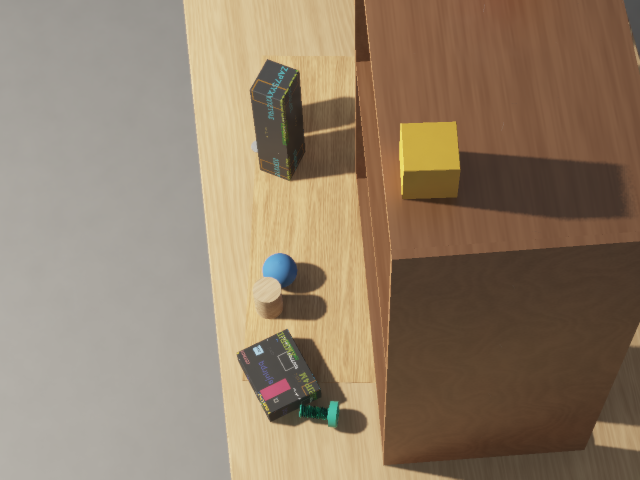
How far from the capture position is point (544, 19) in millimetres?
1224

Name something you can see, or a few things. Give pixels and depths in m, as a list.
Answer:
- cube (429, 160): 1.105 m
- box (278, 119): 1.633 m

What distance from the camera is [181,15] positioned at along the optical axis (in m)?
2.79

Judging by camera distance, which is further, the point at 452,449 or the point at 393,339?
the point at 452,449

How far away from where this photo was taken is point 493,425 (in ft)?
4.87

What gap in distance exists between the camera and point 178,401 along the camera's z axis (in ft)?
7.87

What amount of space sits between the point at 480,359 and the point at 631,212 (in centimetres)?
25.3

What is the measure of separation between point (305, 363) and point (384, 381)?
0.316 feet

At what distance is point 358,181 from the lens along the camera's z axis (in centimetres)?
174.4

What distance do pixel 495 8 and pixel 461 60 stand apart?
0.07 meters

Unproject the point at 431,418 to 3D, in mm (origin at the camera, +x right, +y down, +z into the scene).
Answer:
(119, 190, 1450)

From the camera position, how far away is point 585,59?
1.20 m

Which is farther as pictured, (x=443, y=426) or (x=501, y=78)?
(x=443, y=426)

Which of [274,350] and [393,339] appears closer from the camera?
[393,339]

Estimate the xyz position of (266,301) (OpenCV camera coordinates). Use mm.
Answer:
(-64, 73, 1626)

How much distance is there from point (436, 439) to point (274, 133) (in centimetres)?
42.6

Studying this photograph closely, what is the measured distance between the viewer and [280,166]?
1.73 meters

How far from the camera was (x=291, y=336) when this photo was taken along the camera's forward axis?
162.6 cm
